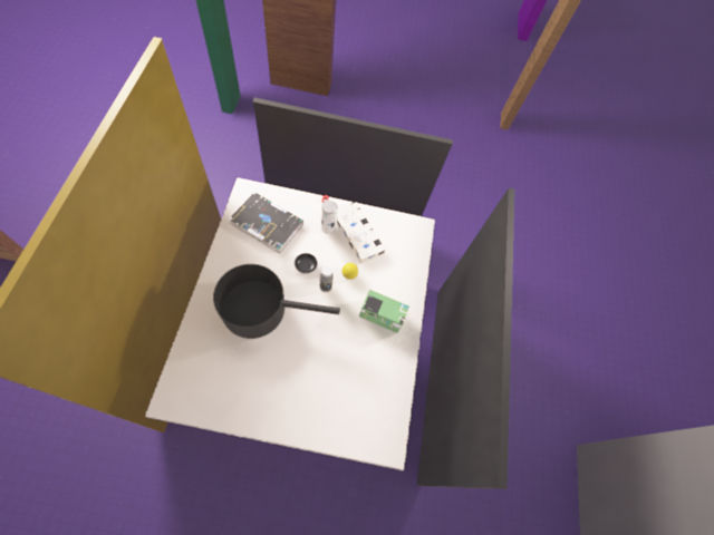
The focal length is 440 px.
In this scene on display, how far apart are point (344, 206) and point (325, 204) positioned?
132mm

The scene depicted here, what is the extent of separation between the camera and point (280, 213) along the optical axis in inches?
58.80

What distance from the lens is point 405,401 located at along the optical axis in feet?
4.214

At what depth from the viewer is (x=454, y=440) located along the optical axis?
137.5 cm

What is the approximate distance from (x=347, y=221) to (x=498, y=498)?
125.8 cm

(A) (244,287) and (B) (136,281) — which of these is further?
(A) (244,287)

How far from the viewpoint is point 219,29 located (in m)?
2.063

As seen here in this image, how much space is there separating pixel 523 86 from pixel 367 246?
1540 millimetres

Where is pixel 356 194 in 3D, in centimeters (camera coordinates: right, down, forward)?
(-0.3, -33.0, 197.9)

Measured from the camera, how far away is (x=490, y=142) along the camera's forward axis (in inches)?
101.88

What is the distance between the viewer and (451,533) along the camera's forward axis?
167.7 cm

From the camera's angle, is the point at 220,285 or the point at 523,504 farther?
the point at 523,504

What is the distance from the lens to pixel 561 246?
2.309 meters

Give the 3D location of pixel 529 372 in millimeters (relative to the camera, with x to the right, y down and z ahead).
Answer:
(781, 478, 1988)

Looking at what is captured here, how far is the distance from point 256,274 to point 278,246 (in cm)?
12.9

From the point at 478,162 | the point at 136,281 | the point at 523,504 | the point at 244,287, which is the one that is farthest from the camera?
the point at 478,162

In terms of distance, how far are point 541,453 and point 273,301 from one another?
1.318m

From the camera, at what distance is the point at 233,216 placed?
4.822ft

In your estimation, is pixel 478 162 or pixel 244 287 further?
pixel 478 162

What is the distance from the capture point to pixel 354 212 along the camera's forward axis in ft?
4.963

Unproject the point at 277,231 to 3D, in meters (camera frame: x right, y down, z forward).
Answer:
(-0.266, -0.121, 1.462)

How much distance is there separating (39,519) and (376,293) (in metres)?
1.470

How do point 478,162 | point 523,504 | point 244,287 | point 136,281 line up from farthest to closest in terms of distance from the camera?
point 478,162 → point 523,504 → point 244,287 → point 136,281
